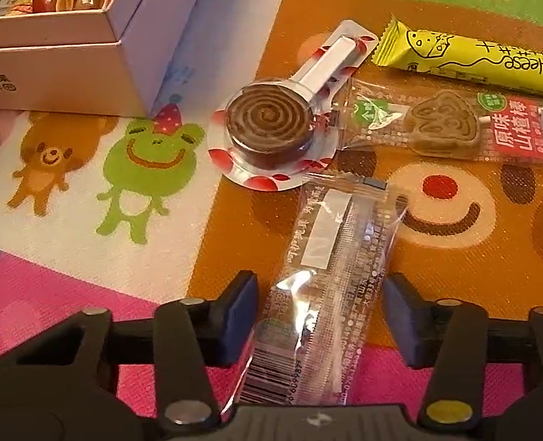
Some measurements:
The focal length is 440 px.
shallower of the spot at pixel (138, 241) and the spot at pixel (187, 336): the spot at pixel (187, 336)
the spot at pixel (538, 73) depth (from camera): 190 millimetres
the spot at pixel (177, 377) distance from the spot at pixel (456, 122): 175 millimetres
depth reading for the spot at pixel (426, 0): 237 millimetres
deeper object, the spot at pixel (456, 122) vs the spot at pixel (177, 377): the spot at pixel (456, 122)
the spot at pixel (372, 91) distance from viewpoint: 210 millimetres
